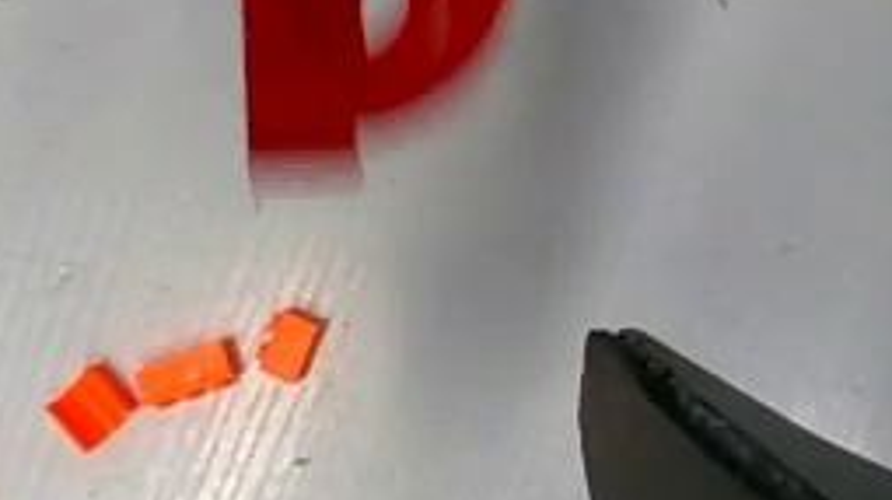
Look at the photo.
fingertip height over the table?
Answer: 0.190m
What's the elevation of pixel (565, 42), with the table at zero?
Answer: 0.000m
